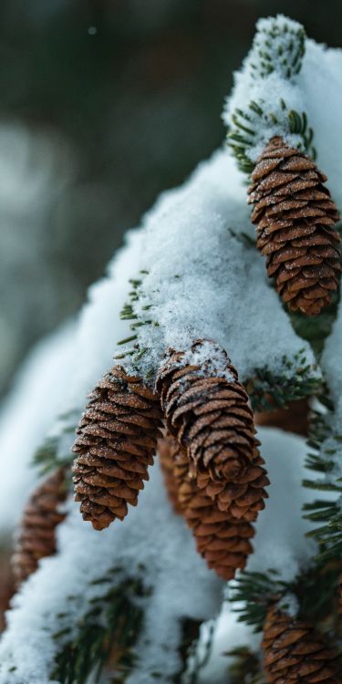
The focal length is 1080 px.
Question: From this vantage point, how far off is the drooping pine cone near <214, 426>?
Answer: Roughly 11.7 inches.

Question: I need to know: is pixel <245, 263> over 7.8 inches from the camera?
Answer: Yes.

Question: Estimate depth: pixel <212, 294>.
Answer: Approximately 13.5 inches.

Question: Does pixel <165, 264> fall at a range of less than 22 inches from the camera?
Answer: Yes.

